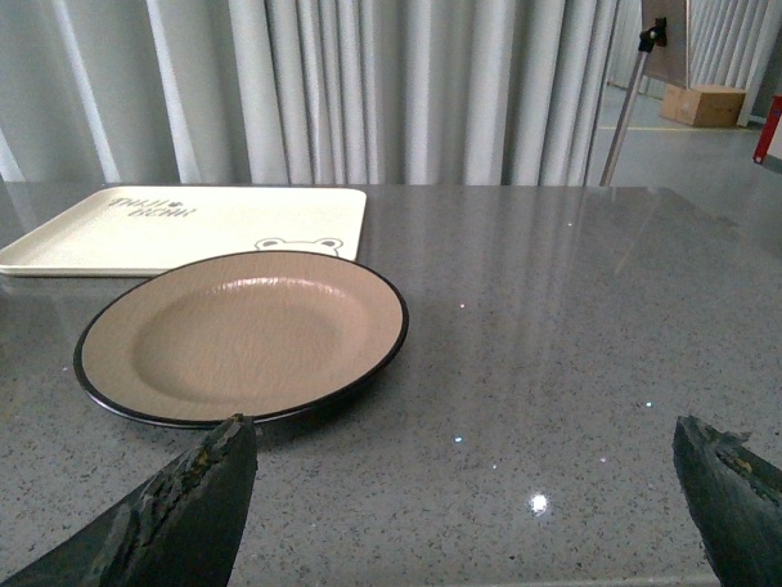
At what distance from the camera does the plate seen at [264, 335] appear in centimeters? A rough figure will do. Leave out the unit.
41
Operator check: the plate seen at [264, 335] left or right of TCP?
left
